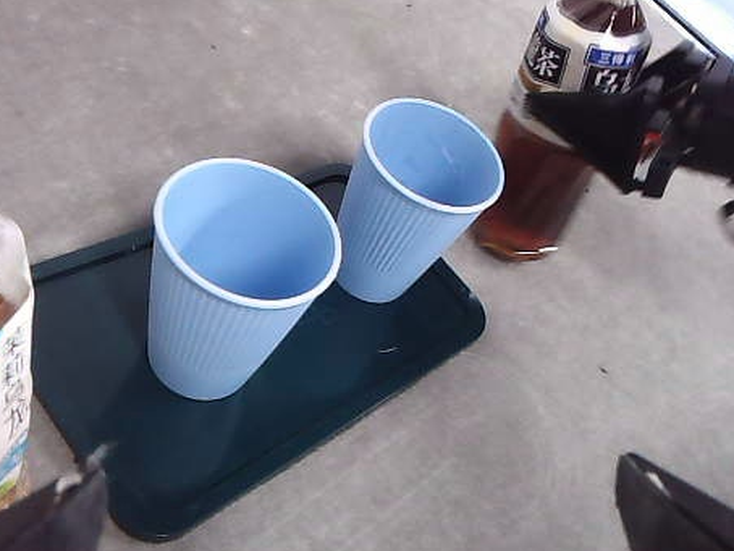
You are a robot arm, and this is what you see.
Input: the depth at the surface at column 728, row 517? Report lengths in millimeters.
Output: 95
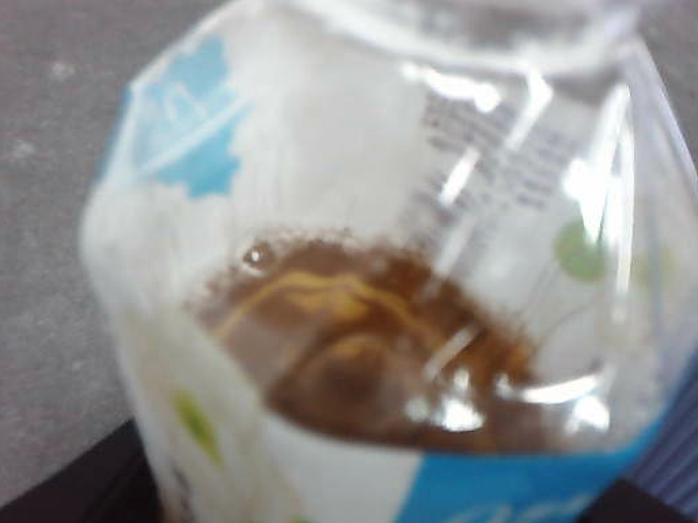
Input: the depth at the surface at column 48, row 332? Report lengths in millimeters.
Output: 244
